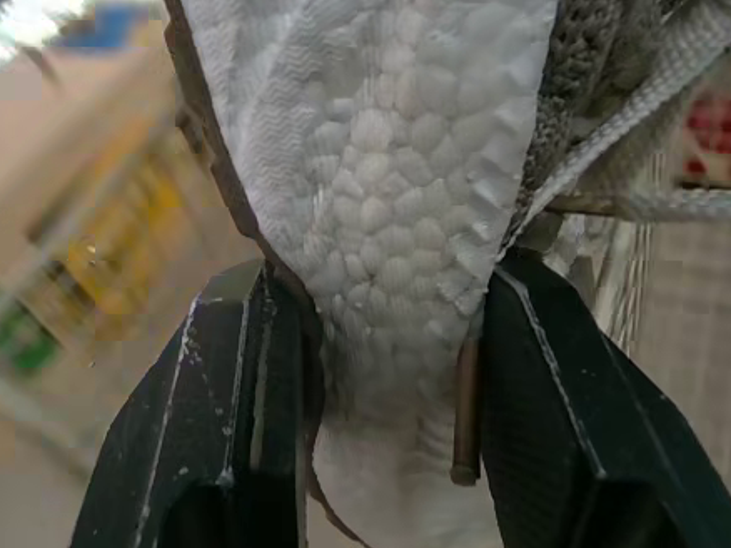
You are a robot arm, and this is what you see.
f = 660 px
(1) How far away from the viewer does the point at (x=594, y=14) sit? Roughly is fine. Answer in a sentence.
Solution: It's about 7 centimetres away.
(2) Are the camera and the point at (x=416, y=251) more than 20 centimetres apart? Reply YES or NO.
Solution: NO
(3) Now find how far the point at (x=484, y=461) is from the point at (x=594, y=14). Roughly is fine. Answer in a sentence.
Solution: It's about 5 centimetres.
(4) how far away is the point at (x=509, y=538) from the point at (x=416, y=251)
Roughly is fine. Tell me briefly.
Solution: Just about 3 centimetres.
